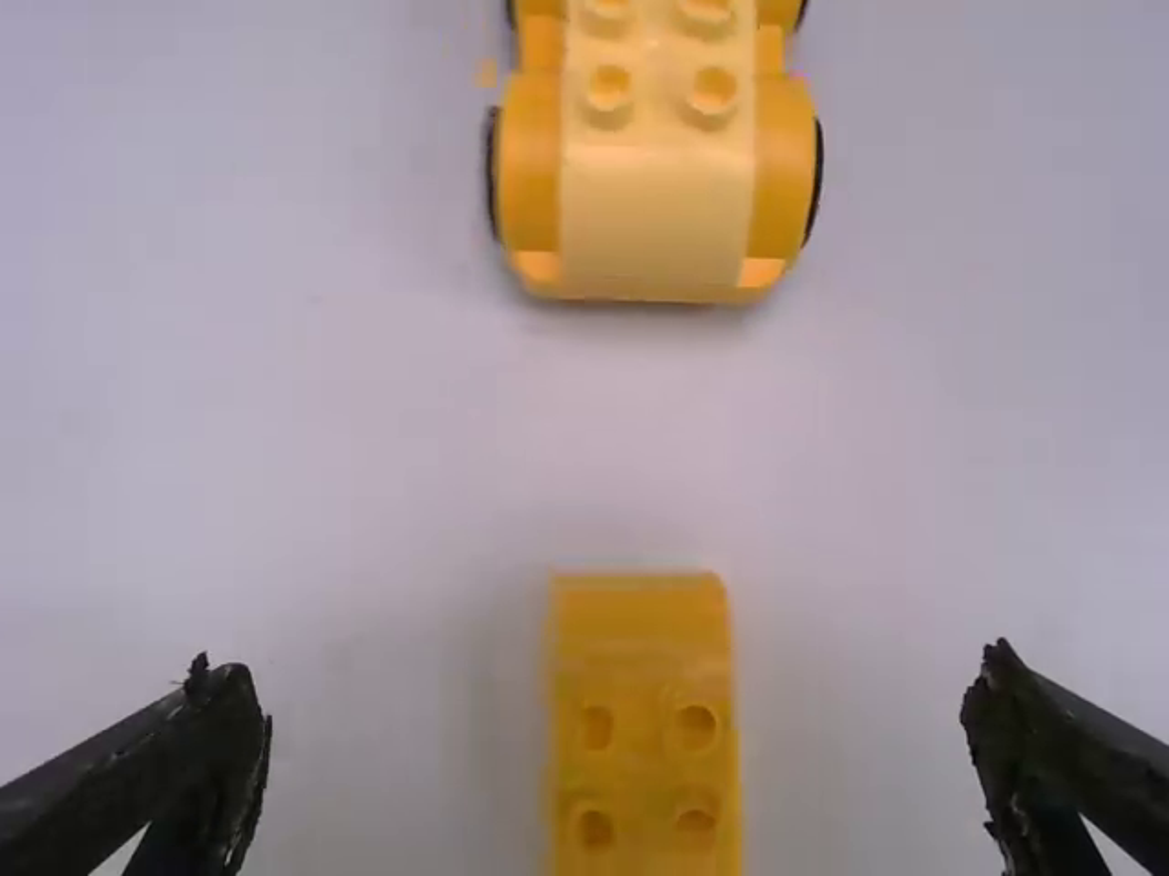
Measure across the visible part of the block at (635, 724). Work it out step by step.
Physical size ≈ 3.0 cm
Edges: (551, 725), (737, 723)
Size in the image = √((737 − 551)² + (725 − 723)²) = 186 px
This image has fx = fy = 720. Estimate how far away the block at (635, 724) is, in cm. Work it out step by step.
Depth = focal length × physical size ÷ size in the image = 720 × 3.0 ÷ 186 = 11.6 cm
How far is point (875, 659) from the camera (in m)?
0.140
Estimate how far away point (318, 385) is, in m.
0.147
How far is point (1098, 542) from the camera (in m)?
0.143
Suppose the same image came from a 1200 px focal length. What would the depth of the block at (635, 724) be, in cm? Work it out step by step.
Depth = focal length × physical size ÷ size in the image = 1200 × 3.0 ÷ 186 = 19.4 cm
